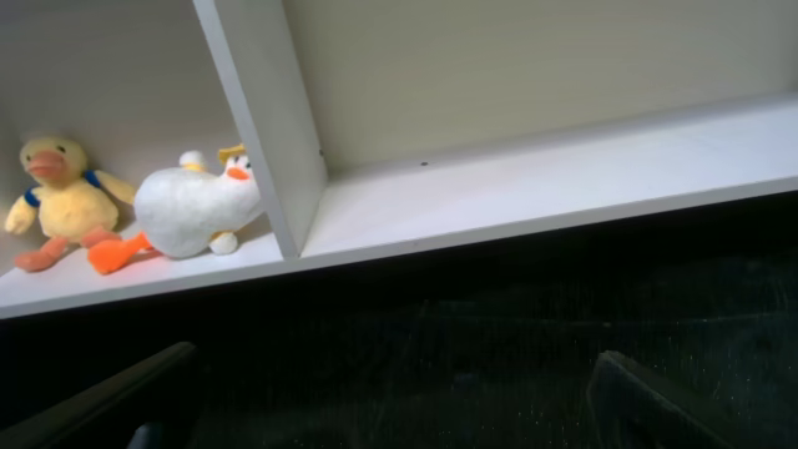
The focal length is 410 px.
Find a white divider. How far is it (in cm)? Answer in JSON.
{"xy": [245, 25], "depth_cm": 28.3}
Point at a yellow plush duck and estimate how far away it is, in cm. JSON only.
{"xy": [70, 201], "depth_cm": 39.2}
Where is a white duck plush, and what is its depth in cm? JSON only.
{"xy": [195, 206], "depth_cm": 32.0}
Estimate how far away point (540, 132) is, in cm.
46.1
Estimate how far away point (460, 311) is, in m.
0.358
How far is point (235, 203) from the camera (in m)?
0.327
